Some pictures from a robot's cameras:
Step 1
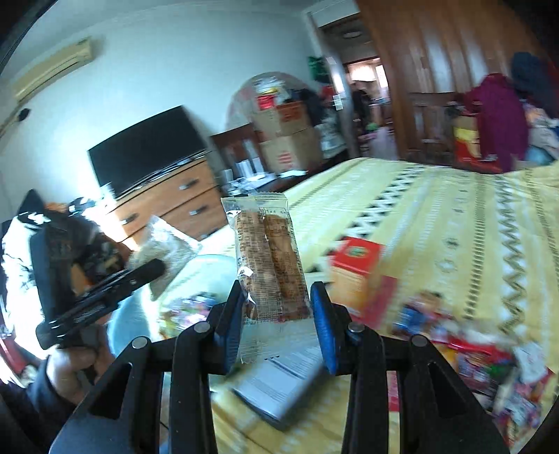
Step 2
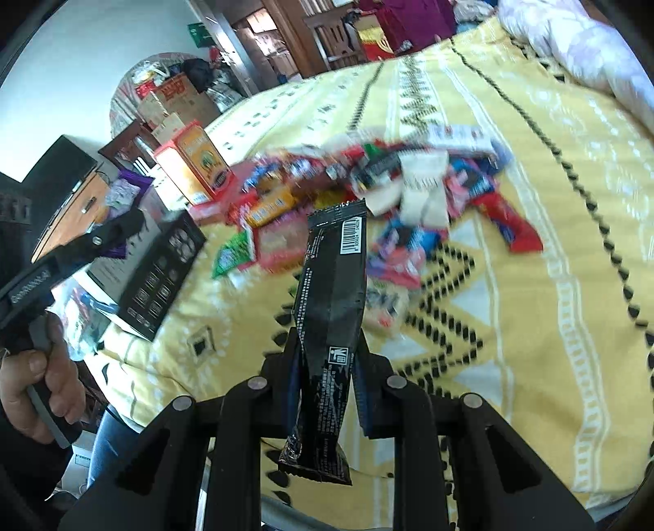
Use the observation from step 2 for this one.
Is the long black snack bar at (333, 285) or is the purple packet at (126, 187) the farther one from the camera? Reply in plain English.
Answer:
The purple packet, it's more distant.
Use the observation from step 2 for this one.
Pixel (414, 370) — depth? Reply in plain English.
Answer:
It's 0.149 m away.
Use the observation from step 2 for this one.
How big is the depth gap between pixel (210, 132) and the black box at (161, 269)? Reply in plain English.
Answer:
0.595 m.
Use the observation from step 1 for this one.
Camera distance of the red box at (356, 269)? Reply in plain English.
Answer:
Maybe 0.313 m.
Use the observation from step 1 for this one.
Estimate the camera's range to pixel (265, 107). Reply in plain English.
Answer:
Close to 1.671 m.
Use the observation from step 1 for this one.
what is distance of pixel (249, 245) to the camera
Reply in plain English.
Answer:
Roughly 0.115 m.
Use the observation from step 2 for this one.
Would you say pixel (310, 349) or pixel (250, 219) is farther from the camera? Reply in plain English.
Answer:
Farther: pixel (250, 219)
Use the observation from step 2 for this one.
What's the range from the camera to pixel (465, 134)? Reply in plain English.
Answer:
Roughly 0.224 m.
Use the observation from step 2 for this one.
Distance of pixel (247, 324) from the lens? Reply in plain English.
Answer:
Roughly 0.229 m.
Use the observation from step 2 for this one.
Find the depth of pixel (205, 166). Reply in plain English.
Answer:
It's 0.369 m away.
